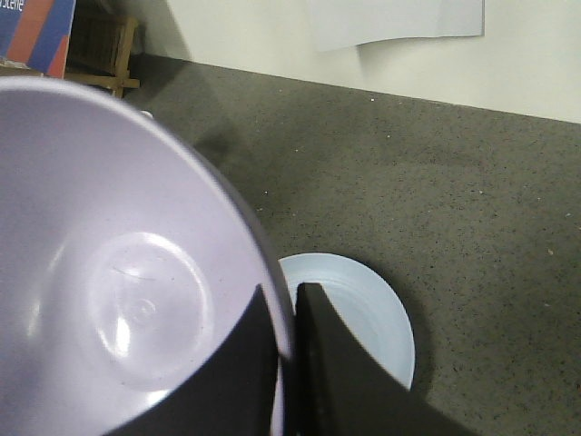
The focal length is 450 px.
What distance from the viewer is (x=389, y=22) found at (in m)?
0.559

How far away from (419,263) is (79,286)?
394mm

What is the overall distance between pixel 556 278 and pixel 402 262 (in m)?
0.145

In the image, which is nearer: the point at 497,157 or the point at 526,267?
the point at 526,267

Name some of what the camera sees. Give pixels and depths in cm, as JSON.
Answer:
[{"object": "plate", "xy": [363, 313], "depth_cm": 46.0}, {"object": "coloured box", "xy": [36, 31], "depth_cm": 79.4}]

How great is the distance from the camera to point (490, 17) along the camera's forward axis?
0.506 metres

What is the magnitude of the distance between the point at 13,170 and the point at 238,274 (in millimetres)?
76

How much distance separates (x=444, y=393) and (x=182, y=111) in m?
0.655

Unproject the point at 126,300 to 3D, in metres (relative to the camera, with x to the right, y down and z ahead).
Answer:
(-0.058, 0.033, 0.154)

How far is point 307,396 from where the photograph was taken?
0.268ft

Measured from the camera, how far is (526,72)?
0.531 metres

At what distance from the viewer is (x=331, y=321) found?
0.094 metres

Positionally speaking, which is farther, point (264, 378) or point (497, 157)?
point (497, 157)

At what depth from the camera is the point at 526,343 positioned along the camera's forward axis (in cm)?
40.8

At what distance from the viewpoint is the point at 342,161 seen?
624 millimetres

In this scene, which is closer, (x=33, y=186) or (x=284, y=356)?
(x=284, y=356)

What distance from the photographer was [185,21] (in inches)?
33.98

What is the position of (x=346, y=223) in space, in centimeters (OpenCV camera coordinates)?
(6.3, 2.4, 55.4)
